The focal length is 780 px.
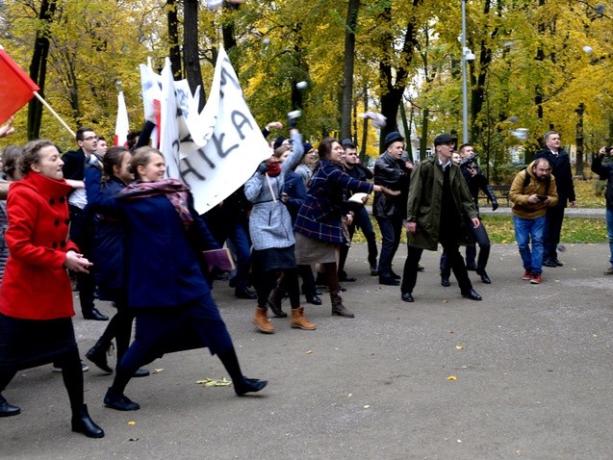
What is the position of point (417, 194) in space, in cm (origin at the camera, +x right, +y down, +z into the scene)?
(132, -42, 925)

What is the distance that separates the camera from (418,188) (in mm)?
9253

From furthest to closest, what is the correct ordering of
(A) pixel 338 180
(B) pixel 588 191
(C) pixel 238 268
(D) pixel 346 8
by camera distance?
(B) pixel 588 191, (D) pixel 346 8, (C) pixel 238 268, (A) pixel 338 180

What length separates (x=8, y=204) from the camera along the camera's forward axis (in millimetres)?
4613

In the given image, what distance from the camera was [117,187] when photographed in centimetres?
579

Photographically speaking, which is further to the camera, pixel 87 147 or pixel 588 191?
pixel 588 191

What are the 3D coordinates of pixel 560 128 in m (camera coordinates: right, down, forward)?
(10.02, -4.00, 30.36)

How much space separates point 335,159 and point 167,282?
345cm

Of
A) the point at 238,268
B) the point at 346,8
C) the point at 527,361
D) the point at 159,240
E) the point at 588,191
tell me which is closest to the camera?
the point at 159,240

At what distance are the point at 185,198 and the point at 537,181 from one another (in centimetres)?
681

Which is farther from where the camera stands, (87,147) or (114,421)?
(87,147)

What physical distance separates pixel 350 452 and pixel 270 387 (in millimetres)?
1509

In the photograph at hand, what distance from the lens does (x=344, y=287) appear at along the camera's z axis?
33.8 feet

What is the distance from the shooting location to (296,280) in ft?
25.0

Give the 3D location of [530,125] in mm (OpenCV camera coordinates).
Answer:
(8423, -3923, 28949)

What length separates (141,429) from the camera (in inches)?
195

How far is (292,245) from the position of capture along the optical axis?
761 cm

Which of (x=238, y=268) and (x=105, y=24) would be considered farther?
(x=105, y=24)

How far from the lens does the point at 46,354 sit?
475 cm

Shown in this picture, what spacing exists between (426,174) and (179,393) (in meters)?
4.63

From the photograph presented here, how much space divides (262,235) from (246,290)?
2374mm

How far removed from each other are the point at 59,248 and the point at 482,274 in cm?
682

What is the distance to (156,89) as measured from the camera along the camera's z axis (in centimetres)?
680
